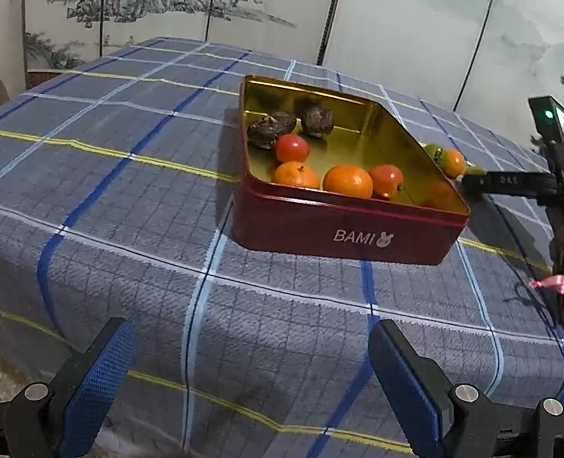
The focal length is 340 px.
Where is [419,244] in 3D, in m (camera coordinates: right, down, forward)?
(0.103, 0.012, 0.240)

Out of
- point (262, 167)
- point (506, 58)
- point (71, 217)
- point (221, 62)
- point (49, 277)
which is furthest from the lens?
point (506, 58)

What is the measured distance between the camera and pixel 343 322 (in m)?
0.19

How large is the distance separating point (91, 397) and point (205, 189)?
8.26 inches

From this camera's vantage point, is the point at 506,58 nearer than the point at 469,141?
No

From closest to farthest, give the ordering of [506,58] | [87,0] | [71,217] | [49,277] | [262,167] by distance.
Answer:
[49,277]
[71,217]
[262,167]
[506,58]
[87,0]

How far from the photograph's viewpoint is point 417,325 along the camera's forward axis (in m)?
0.20

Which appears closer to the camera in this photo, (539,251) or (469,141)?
(539,251)

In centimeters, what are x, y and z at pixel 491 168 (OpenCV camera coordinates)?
(36.2, -10.2, 50.0)

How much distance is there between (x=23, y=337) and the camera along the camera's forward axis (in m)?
0.24

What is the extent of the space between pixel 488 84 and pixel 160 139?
112.7 cm

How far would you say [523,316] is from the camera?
9.23 inches

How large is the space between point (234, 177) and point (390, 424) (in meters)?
0.23

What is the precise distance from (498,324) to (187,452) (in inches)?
11.89

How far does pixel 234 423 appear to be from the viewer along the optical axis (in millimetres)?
219

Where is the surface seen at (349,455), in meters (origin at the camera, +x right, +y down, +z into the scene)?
(0.055, 0.170, 0.212)

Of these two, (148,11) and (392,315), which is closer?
(392,315)

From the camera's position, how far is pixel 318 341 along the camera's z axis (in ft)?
0.60

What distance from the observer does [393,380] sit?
0.09 metres

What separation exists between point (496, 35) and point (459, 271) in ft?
3.48

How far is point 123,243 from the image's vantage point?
0.658 ft

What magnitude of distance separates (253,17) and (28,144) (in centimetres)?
104.2

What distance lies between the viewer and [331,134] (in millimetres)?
412
